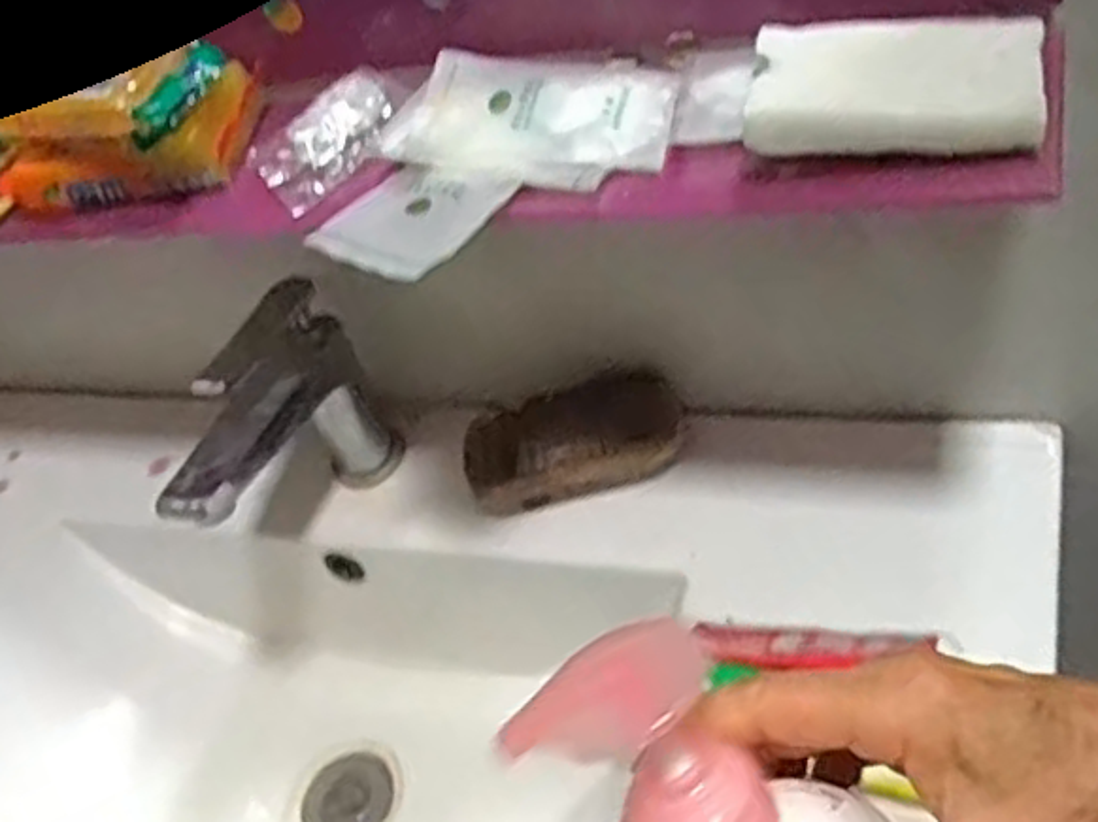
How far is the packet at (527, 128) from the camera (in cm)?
46.6
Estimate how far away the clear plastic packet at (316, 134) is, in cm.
50.9
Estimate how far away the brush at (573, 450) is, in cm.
64.0
